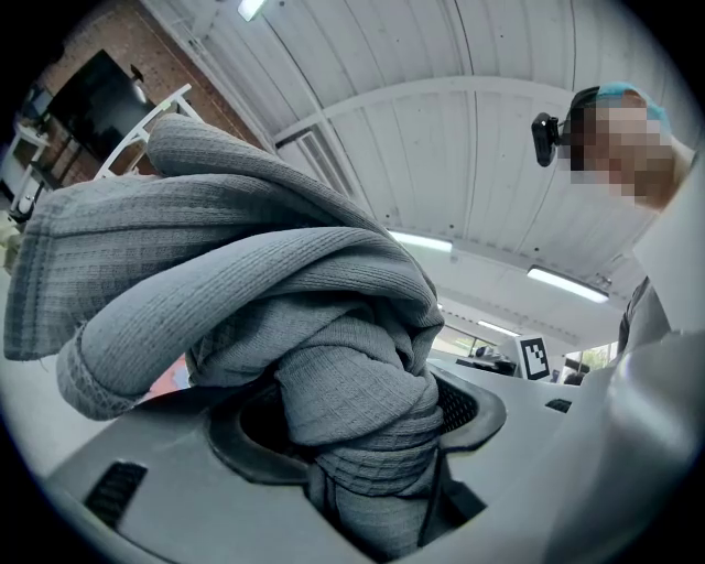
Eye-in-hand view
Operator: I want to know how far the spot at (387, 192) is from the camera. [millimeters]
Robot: 2125
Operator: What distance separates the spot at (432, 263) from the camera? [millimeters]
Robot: 3120
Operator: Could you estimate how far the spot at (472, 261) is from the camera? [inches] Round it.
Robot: 94
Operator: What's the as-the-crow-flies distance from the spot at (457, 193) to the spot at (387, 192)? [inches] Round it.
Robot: 37
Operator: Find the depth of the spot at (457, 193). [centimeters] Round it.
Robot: 155
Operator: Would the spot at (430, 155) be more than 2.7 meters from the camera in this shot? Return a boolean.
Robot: false
